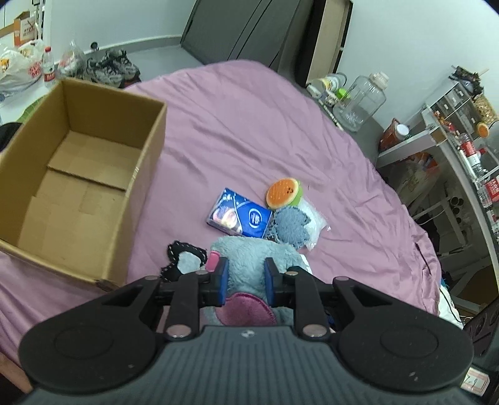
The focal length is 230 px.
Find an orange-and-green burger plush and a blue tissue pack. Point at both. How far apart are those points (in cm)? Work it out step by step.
Orange-and-green burger plush: pixel (284, 193), depth ≈ 32.4 cm
Blue tissue pack: pixel (238, 214), depth ≈ 28.3 cm
Offset across the image ≈ 6.9 cm
Depth offset = 32.4 - 28.3 = 4.1 cm
Distance = √(offset across the image² + depth offset²) = √(6.9² + 4.1²) = 8.0 cm
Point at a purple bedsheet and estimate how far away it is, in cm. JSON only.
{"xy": [249, 124], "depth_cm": 39.7}
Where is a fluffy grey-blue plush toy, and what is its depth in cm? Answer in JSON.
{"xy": [249, 252], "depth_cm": 15.0}
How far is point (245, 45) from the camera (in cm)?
102.7
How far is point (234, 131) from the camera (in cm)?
37.3
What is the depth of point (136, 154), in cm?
27.2
